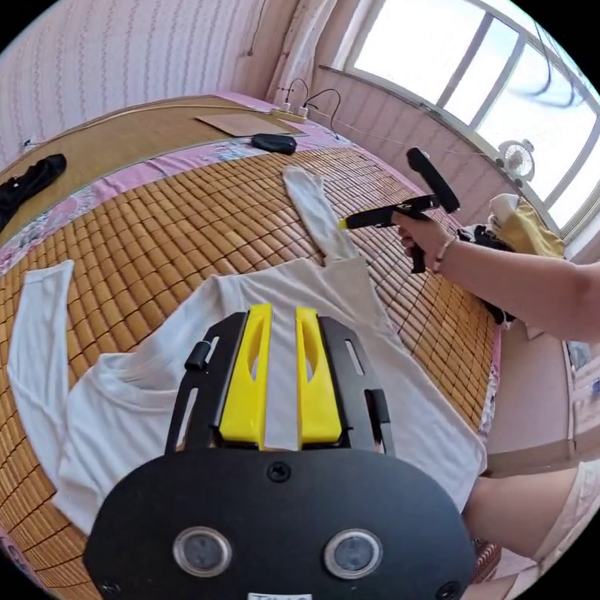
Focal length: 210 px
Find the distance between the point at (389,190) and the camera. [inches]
27.0 inches
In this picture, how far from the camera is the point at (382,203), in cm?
59.8 centimeters
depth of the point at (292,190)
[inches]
18.5 inches
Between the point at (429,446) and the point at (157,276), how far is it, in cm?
48.4 centimeters
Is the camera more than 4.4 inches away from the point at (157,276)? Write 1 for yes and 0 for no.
1
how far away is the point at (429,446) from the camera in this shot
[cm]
25.0 centimeters
